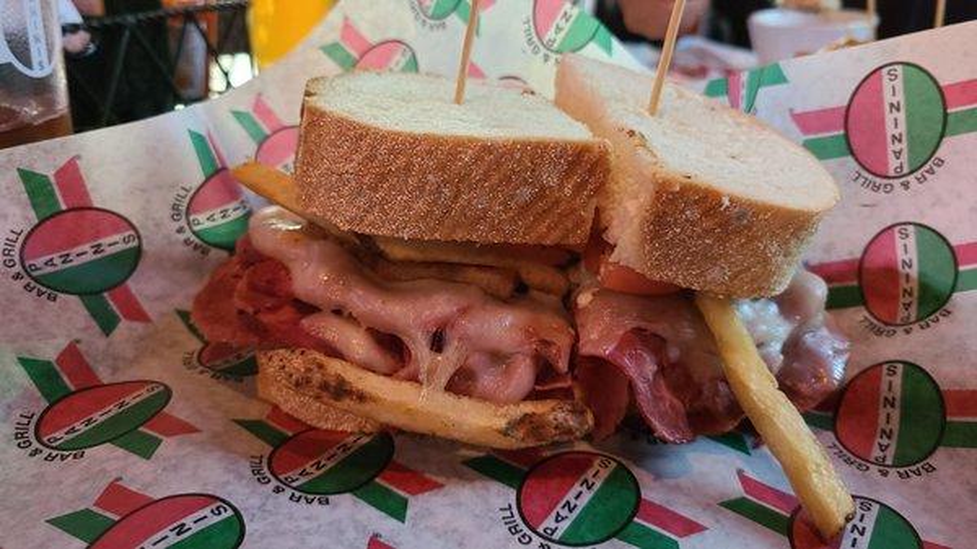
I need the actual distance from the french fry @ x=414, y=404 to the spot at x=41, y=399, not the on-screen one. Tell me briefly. The real-world distance between the french fry @ x=414, y=404 and the spot at x=41, y=399 is approximately 0.093 m.
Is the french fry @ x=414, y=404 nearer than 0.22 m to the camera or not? nope
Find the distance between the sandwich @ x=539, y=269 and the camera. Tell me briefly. The sandwich @ x=539, y=269 sits 0.349 m from the camera.
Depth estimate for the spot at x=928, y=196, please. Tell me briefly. From the lens, the spot at x=928, y=196 is about 0.385 m away.
